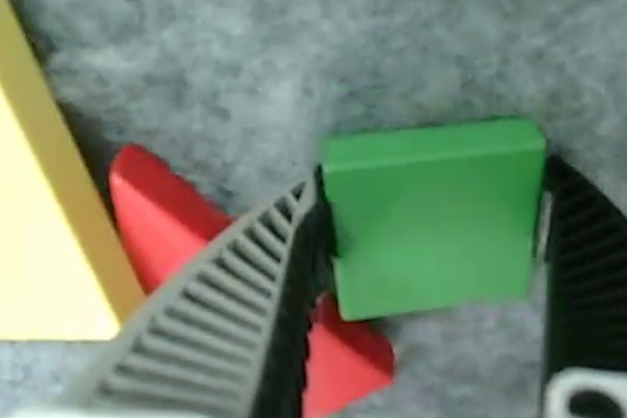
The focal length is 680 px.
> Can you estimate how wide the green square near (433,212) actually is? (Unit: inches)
1.4 in
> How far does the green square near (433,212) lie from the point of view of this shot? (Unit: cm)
11.2 cm
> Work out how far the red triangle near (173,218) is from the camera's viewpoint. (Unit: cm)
11.6 cm
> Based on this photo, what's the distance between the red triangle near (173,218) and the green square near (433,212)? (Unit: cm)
4.4 cm
